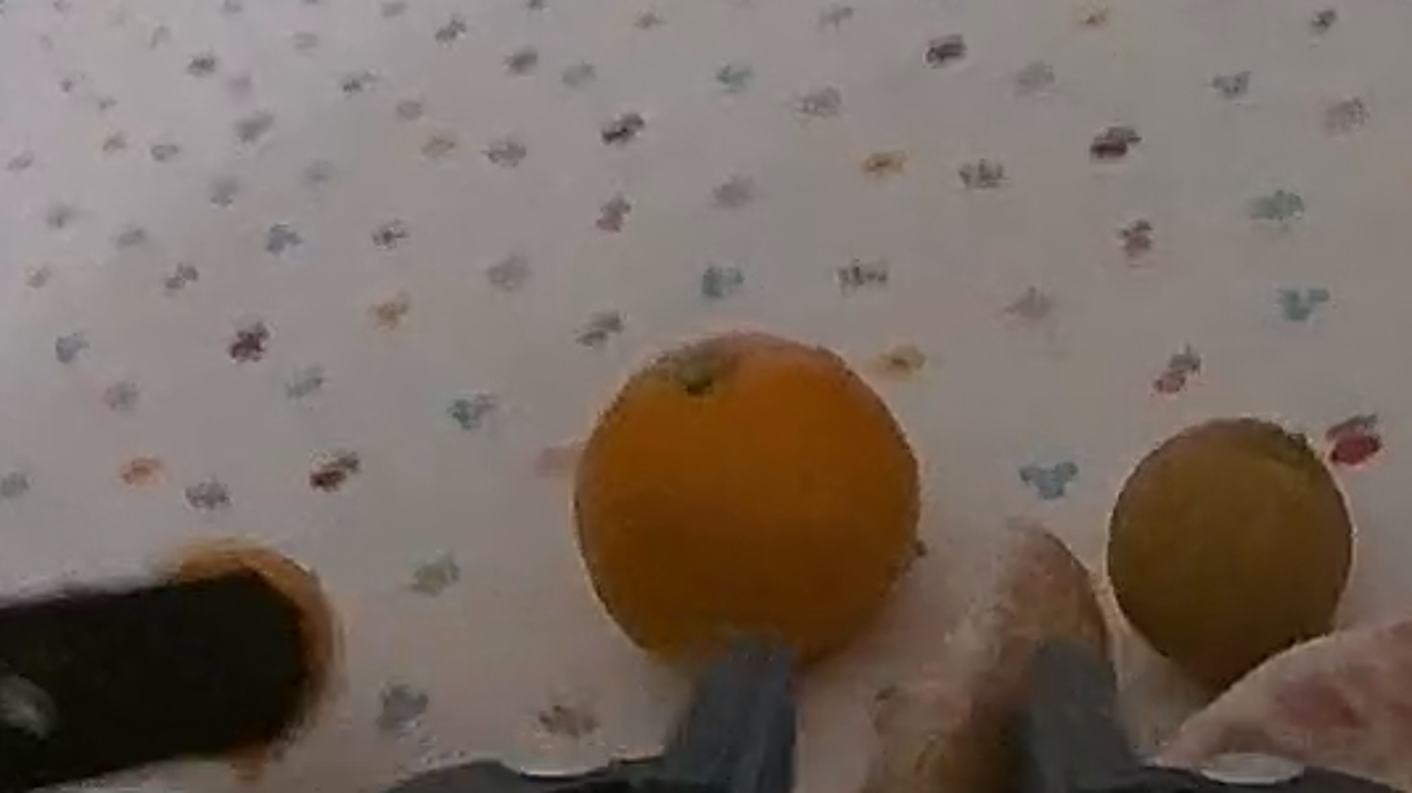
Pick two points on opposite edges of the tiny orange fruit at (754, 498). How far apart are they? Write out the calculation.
Real size ≈ 3.9 cm
Endpoints: (577, 498), (918, 498)
Apparent size = 918 - 577 = 341 px
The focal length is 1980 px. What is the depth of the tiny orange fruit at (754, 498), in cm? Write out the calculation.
Depth = focal length · real size / apparent size = 1980 · 3.9 / 341 = 22.6 cm
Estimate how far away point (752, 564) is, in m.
0.212
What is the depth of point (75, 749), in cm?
14.1
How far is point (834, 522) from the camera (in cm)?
21.4
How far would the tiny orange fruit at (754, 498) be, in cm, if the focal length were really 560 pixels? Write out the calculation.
Depth = focal length · real size / apparent size = 560 · 3.9 / 341 = 6.4 cm
